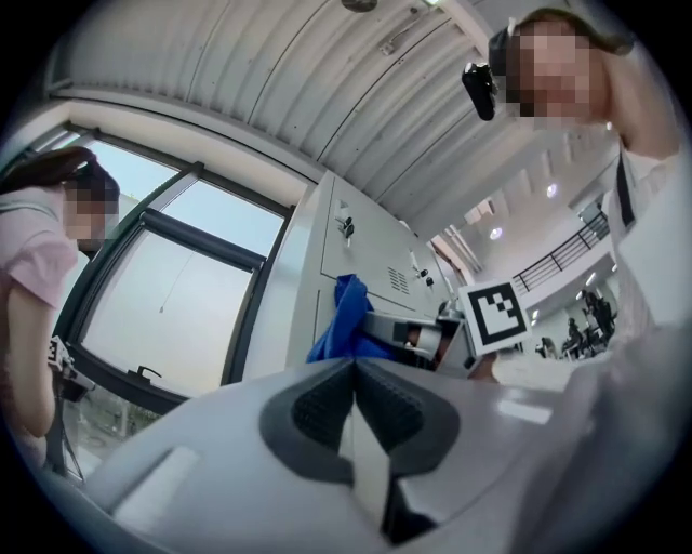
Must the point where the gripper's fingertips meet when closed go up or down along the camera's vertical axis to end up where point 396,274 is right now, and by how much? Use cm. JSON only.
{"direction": "up", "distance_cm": 5.9}

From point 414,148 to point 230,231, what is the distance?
5.588ft

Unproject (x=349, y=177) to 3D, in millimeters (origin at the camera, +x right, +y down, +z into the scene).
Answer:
(12, -989, 1488)

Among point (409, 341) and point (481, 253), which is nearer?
point (409, 341)

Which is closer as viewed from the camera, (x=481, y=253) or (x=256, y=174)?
(x=256, y=174)

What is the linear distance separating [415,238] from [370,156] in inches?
44.80

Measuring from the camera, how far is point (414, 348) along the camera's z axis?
0.500 ft

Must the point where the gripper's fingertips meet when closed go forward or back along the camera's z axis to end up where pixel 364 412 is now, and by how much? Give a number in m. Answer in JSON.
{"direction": "back", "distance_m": 0.020}

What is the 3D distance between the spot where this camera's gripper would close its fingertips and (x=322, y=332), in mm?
99

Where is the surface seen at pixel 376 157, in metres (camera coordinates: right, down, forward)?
(0.264, -1.120, 1.320)

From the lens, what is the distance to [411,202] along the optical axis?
1702mm

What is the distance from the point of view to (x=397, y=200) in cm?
168.9

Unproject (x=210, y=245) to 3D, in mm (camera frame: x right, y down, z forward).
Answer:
(-785, -179, 756)

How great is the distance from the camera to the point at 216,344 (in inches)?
23.31

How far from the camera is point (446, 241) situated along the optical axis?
4933mm

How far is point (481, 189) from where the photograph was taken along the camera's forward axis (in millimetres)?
1256

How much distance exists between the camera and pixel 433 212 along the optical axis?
5.380 feet

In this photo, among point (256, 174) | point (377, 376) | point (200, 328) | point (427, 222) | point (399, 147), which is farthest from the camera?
point (427, 222)

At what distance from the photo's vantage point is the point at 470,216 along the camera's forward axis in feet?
15.150

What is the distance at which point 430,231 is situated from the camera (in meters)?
1.730

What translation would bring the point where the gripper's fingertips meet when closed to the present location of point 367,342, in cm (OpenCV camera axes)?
(1.2, 1.7, 5.7)

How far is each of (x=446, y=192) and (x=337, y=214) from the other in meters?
1.780

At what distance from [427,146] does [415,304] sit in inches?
64.59

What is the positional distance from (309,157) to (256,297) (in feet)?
4.311

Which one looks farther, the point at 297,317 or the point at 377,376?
the point at 297,317

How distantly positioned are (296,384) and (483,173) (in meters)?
2.056

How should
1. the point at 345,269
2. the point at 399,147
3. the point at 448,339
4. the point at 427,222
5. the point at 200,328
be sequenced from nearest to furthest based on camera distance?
1. the point at 448,339
2. the point at 345,269
3. the point at 200,328
4. the point at 399,147
5. the point at 427,222
